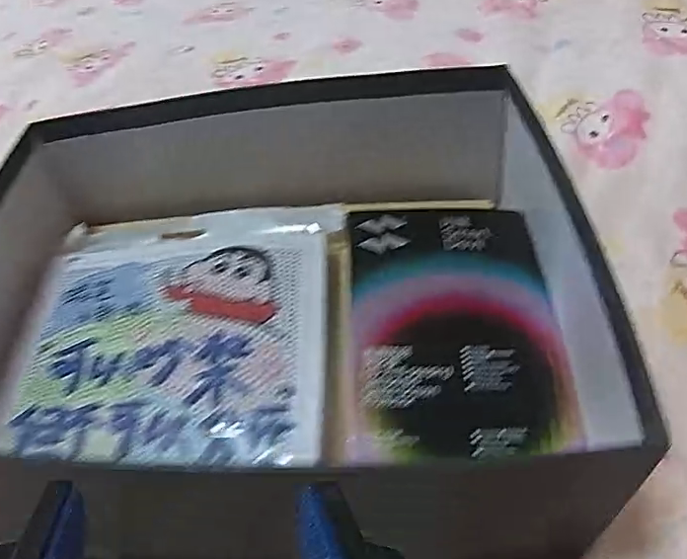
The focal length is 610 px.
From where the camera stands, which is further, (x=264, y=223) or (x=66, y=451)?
(x=264, y=223)

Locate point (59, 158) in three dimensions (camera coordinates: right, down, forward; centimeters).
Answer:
(-17.9, -8.2, 35.8)

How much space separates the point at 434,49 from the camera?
54.6 centimetres

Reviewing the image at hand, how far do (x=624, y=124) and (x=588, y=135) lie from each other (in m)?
0.031

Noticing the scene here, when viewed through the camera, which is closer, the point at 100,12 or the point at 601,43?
the point at 601,43

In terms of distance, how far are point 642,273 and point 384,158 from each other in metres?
0.166

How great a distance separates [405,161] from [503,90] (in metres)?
0.076

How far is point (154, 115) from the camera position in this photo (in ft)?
1.122

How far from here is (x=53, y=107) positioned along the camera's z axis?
21.68 inches

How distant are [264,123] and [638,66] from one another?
1.055ft

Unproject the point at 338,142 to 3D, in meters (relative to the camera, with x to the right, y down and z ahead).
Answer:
(-0.001, -0.081, 0.357)

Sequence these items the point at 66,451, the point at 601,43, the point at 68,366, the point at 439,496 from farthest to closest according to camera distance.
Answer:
the point at 601,43, the point at 68,366, the point at 66,451, the point at 439,496

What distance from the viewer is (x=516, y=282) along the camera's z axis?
0.999 feet

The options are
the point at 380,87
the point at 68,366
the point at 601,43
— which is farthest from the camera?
the point at 601,43

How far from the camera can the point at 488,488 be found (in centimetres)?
17.6

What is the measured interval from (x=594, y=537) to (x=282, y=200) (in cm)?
26.6

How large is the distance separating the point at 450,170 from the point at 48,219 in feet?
0.839

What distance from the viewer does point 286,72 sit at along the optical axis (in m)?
0.535

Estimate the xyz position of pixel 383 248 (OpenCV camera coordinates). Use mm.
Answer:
(21, -16, 323)

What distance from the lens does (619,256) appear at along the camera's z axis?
33.4cm

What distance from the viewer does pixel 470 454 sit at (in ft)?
0.782

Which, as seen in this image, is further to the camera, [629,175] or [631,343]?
[629,175]

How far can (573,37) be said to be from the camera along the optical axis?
1.663 ft
